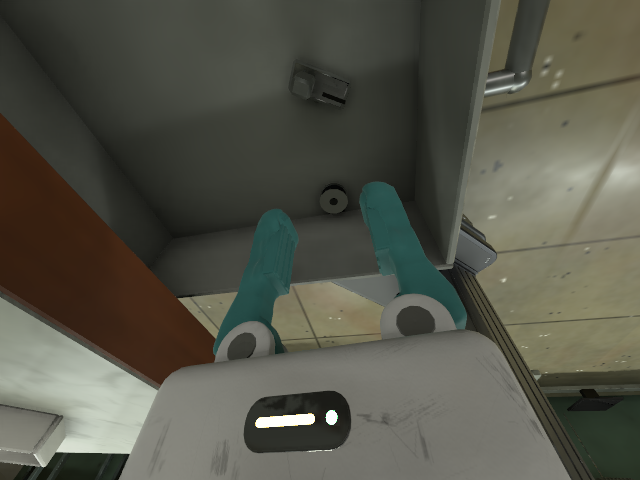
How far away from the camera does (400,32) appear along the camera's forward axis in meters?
0.124

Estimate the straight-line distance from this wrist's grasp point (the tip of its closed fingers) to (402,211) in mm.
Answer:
39

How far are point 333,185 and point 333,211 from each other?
0.064 ft

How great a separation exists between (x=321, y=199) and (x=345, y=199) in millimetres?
18

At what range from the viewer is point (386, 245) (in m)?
0.085

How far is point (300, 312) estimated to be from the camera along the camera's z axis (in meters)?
1.402

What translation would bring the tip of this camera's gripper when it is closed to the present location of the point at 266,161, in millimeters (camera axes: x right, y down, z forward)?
(-41, -43, 49)

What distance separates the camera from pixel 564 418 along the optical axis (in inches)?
74.91

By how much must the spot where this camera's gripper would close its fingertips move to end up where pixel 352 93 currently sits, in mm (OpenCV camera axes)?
(16, -74, 20)

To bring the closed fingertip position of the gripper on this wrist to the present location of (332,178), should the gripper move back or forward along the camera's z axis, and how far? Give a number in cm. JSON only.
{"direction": "forward", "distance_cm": 5.5}

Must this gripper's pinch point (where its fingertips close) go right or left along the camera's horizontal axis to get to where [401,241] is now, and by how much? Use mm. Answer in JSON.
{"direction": "right", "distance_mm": 25}

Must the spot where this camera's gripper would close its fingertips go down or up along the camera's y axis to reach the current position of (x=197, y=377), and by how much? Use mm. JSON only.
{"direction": "down", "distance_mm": 42}

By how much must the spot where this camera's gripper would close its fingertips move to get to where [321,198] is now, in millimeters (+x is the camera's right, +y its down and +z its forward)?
(-2, -18, 55)

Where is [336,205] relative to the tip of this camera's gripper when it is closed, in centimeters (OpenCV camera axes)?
(0.9, -1.4, 5.9)

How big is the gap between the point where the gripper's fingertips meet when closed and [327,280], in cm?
4.3

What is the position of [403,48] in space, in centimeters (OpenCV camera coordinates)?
(4.4, -10.1, 12.8)

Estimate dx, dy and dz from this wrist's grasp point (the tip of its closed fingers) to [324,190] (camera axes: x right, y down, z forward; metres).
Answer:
(0.000, -0.025, 0.057)

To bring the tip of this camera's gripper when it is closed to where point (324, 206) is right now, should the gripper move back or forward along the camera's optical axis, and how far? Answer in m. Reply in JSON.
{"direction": "forward", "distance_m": 0.060}

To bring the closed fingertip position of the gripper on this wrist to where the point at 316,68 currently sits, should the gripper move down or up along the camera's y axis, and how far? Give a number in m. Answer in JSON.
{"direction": "up", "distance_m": 0.082}

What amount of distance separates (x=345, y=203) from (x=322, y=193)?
0.019 metres
